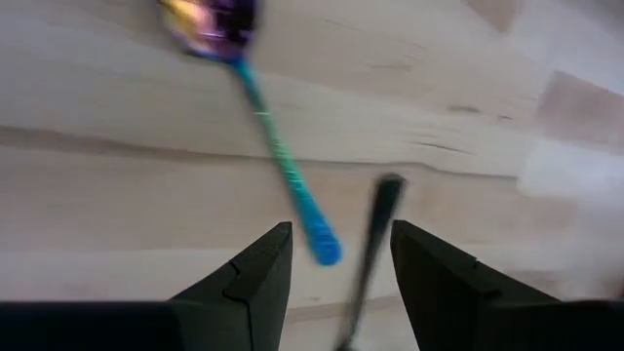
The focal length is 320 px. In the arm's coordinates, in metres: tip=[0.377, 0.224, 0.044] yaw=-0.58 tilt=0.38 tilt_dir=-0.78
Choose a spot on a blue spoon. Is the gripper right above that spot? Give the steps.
Blue spoon: at (284, 167)
Going straight down, the gripper lands at: (293, 173)
Error right in the picture ≈ -0.005 m
Error up in the picture ≈ 0.004 m
Picture right, in the arm's axes = (cos(yaw), sin(yaw)) = (cos(-0.58), sin(-0.58)) = (0.836, -0.548)
Picture up, in the arm's axes = (-sin(yaw), cos(yaw)) = (0.548, 0.836)
Move = error right × picture right + error up × picture up = -0.005 × (0.836, -0.548) + 0.004 × (0.548, 0.836) = (-0.002, 0.006) m
Goal = tip + move = (0.377, 0.224) + (-0.002, 0.006) = (0.375, 0.230) m
Distance to move = √((-0.002)² + 0.006²) = 0.006 m
Lined up (within 0.02 m)? 0.006 < 0.02, so yes
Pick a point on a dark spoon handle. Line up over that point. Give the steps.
Dark spoon handle: at (378, 232)
Going straight down, the gripper lands at: (293, 173)
Error right in the picture ≈ 0.054 m
Error up in the picture ≈ -0.050 m
Picture right, in the arm's axes = (cos(yaw), sin(yaw)) = (cos(-0.58), sin(-0.58)) = (0.836, -0.548)
Picture up, in the arm's axes = (-sin(yaw), cos(yaw)) = (0.548, 0.836)
Move = error right × picture right + error up × picture up = 0.054 × (0.836, -0.548) + (-0.050) × (0.548, 0.836) = (0.018, -0.071) m
Goal = tip + move = (0.377, 0.224) + (0.018, -0.071) = (0.395, 0.153) m
Distance to move = √(0.018² + (-0.071)²) = 0.073 m
Lined up before the move (within 0.02 m)? 0.073 ≥ 0.02, so no
